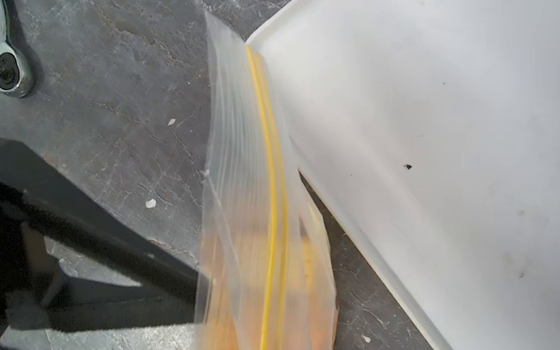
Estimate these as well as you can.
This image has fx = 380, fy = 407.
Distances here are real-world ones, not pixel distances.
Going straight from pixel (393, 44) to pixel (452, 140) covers 7.5 cm.
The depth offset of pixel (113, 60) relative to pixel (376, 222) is 4.3 cm.
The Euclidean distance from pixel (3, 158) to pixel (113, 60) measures 21.4 cm.
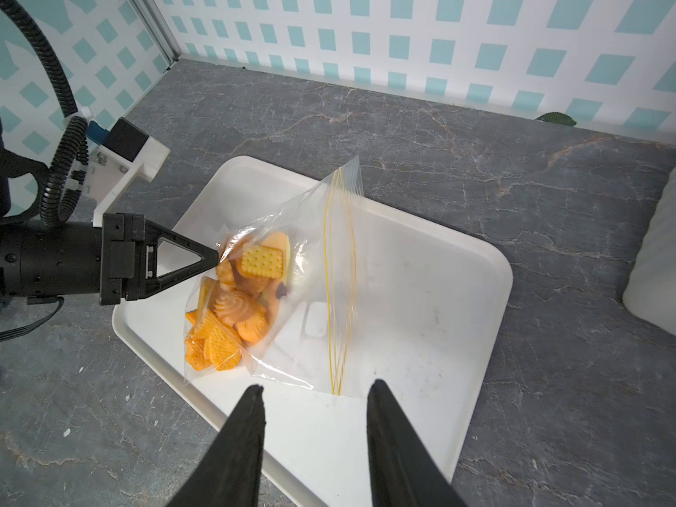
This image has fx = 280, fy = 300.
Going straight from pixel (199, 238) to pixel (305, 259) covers 15.5 cm.
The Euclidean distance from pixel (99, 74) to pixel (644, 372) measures 88.4 cm.
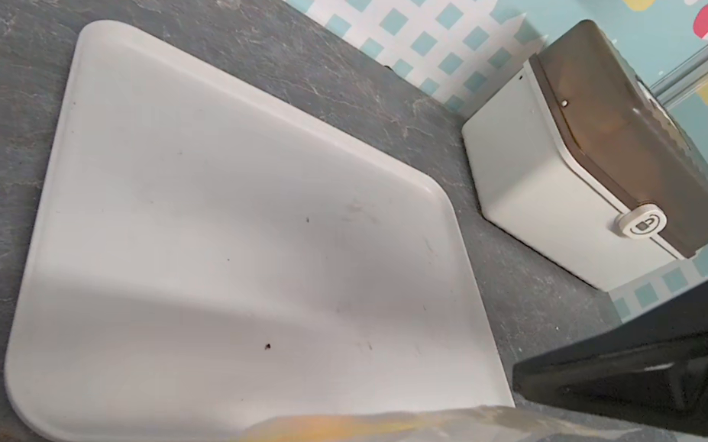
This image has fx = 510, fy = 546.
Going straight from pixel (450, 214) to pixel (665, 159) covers 25.5 cm.
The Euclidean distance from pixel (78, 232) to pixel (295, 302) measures 13.9 cm.
